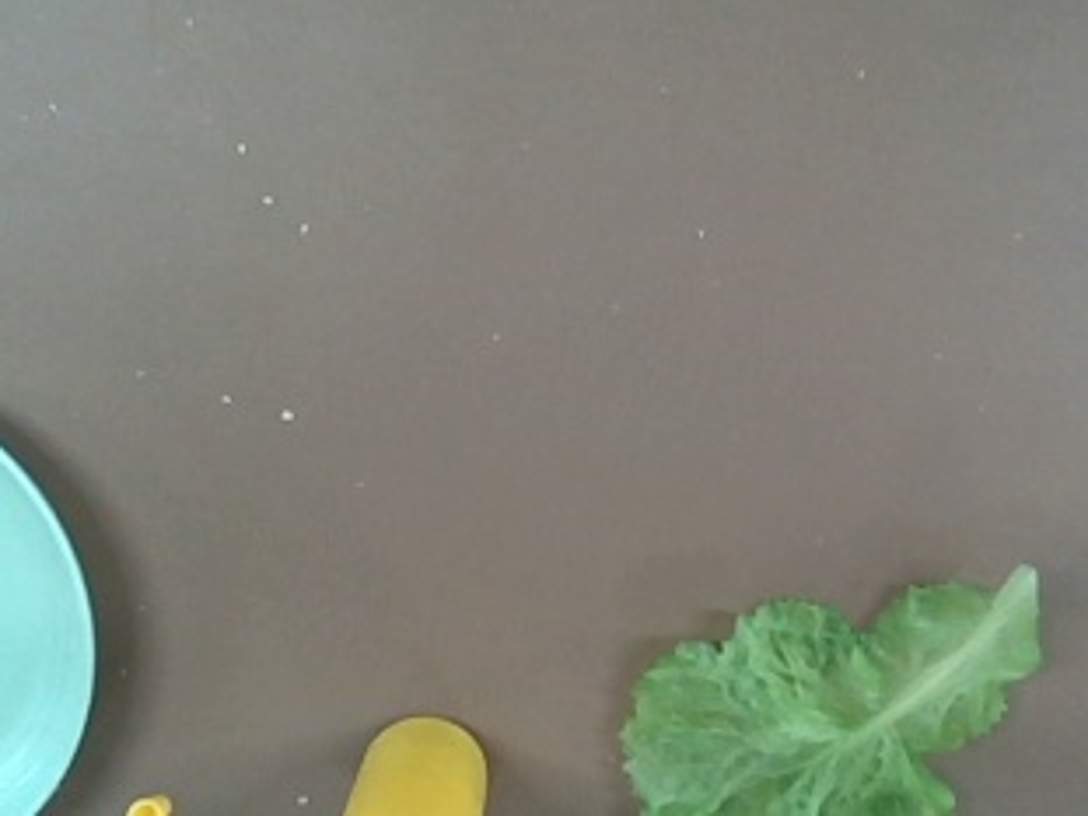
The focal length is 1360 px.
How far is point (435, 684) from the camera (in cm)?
51.3
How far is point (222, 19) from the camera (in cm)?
47.2
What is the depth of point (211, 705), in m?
0.515
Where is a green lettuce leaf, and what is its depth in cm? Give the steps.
Pixel: (781, 737)
Opposite edges: (641, 815), (1037, 639)
Apparent size = sqrt((1037 - 641)^2 + (815 - 639)^2) = 433 px
True size: about 16.0 cm
Distance from the camera = focal length * true size / apparent size = 1360 * 16.0 / 433 = 50.3 cm
